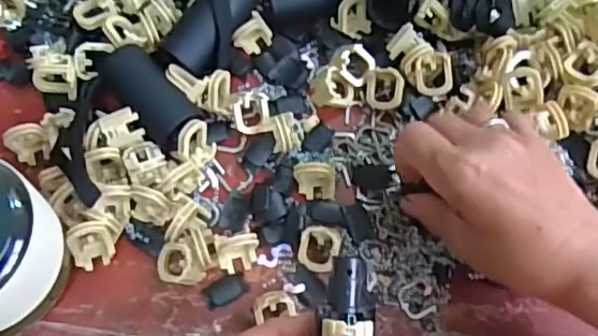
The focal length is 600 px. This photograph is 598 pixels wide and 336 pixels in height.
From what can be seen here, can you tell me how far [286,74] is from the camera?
376 mm

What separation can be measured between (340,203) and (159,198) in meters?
0.102

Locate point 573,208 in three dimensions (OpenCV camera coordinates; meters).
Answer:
(0.125, 0.019, 0.277)

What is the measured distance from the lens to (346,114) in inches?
14.65

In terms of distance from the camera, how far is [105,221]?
317mm

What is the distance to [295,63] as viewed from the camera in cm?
37.8

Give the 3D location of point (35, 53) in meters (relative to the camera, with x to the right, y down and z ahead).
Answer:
(-0.158, -0.069, 0.360)

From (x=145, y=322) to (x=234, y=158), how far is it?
0.105m

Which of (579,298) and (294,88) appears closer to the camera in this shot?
(579,298)

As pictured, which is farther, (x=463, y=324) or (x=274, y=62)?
(x=274, y=62)

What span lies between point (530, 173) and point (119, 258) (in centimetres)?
21.6

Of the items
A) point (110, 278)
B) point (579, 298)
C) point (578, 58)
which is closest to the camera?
point (579, 298)

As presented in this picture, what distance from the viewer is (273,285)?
1.076 ft

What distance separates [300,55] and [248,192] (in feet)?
0.313

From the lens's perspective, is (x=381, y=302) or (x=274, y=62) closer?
(x=381, y=302)

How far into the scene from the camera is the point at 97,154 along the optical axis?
331 mm

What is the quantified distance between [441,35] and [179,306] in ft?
0.749

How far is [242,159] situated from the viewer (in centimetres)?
35.5

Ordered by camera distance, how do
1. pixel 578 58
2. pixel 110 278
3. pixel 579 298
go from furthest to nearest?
pixel 578 58 > pixel 110 278 > pixel 579 298

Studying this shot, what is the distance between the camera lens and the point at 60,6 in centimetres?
37.5

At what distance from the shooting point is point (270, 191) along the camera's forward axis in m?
0.345

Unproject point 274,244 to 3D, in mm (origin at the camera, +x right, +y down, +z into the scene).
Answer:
(-14, 42, 335)

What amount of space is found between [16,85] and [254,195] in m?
0.162
